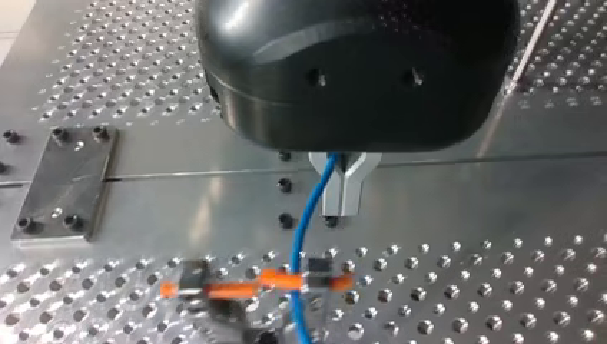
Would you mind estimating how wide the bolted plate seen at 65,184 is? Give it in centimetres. 5.4 centimetres
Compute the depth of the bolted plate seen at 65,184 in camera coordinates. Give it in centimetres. 31.0 centimetres
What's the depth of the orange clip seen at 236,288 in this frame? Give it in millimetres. 96 millimetres
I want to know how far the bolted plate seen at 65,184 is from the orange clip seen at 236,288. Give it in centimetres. 26.6 centimetres
